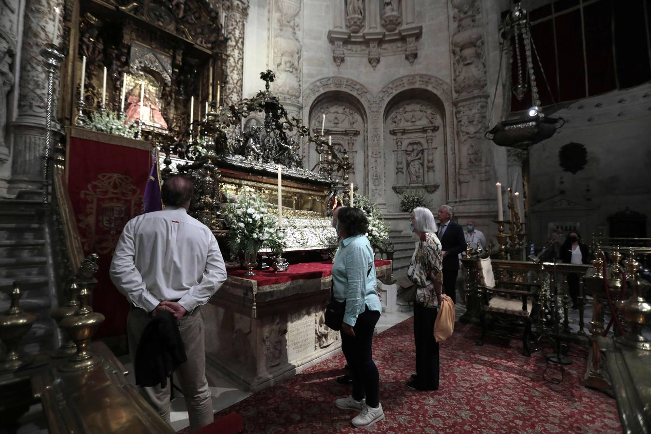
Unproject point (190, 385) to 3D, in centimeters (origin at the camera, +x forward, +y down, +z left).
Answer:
(192, 107, 86)

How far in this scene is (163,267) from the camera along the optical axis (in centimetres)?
184

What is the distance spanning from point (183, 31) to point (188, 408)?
8.37 m

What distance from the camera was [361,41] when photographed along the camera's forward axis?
10.9 m

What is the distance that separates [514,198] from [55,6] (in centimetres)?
900

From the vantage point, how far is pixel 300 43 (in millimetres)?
10266

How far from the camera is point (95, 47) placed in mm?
6414

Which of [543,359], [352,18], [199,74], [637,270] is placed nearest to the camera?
[637,270]

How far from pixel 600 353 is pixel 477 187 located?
6.70m

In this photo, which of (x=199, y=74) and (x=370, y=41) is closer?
(x=199, y=74)

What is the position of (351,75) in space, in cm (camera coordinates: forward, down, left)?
(1087, -510, -93)

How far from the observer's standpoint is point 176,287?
1.85 meters

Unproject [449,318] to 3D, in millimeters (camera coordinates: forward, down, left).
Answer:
(2816, 952, -1154)

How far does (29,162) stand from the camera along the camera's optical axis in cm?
503

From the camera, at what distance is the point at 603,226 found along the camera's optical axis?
12.4 meters

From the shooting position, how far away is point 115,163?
155 inches

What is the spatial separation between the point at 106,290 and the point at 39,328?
0.86 metres

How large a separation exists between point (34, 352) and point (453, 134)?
10615 millimetres

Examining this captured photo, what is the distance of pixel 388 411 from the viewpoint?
8.65 feet

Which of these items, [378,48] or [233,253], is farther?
[378,48]

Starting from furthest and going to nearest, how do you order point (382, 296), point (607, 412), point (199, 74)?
point (199, 74), point (382, 296), point (607, 412)

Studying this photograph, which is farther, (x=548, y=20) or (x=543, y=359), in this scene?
(x=548, y=20)

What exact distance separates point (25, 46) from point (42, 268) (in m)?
4.32
